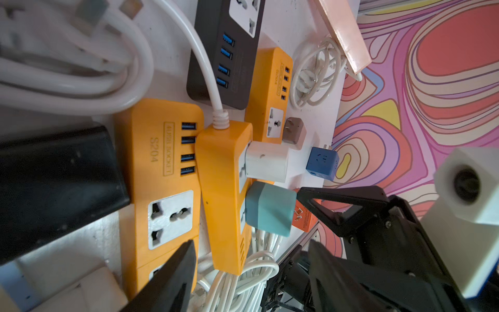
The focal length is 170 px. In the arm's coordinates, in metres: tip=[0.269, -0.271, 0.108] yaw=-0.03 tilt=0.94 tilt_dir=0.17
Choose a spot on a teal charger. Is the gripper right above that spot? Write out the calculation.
Teal charger: at (271, 200)
Where the gripper would land: (180, 207)
Gap right in the picture ≈ 0.076 m
Gap up in the picture ≈ -0.020 m (measured parallel to the ground, though from here the point appears above the landing spot)
Picture right, in the arm's axes = (cos(yaw), sin(yaw)) = (cos(-0.03), sin(-0.03)) = (1.000, -0.030)
Picture up, in the arm's axes = (-sin(yaw), cos(yaw)) = (0.030, 1.000)
Move = gap right × picture right + gap up × picture up = 0.076 × (1.000, -0.030) + (-0.020) × (0.030, 1.000) = (0.075, -0.022) m
Target = tip + move = (0.269, -0.271) + (0.075, -0.022) = (0.344, -0.293) m
Distance to move = √(0.075² + (-0.022)²) = 0.078 m
Lined up (within 0.02 m)? 0.078 ≥ 0.02, so no
